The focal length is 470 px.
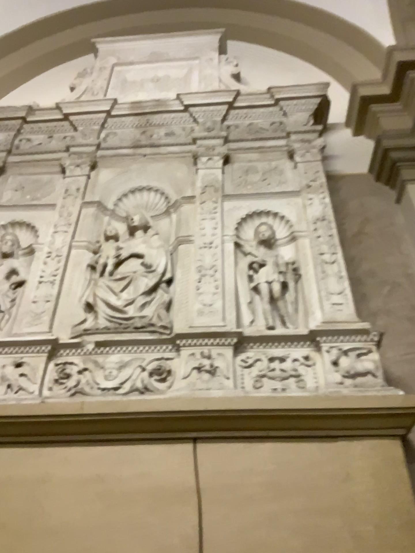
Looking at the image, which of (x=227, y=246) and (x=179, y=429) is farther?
(x=227, y=246)

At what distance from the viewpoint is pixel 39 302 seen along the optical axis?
2.19m

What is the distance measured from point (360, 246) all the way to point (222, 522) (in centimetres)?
157

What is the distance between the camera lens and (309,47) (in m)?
3.63

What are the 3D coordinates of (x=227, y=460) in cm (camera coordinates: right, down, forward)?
(6, 64, 162)

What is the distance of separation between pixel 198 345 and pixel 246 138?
59.3 inches

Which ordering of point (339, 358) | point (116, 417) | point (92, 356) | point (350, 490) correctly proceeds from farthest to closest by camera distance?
point (92, 356) > point (339, 358) > point (116, 417) > point (350, 490)

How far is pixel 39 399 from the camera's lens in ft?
5.92

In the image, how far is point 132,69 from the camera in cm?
342

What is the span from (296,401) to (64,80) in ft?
9.87

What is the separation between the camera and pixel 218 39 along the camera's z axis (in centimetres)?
356

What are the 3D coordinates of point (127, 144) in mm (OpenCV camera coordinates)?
(-505, -815, 2916)

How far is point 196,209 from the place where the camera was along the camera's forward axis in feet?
8.30

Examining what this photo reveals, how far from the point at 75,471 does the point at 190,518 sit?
44 centimetres

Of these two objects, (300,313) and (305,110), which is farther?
(305,110)

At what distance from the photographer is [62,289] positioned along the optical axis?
223cm

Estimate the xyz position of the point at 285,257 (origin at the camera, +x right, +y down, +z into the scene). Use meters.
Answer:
(0.38, -0.09, 2.29)

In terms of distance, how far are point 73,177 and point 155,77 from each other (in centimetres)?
104

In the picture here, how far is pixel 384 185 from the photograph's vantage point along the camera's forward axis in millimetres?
2732

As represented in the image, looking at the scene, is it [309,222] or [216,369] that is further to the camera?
[309,222]

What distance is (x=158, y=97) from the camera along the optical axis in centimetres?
305

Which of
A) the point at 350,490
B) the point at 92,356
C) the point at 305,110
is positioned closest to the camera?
the point at 350,490

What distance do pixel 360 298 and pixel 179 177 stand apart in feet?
4.04
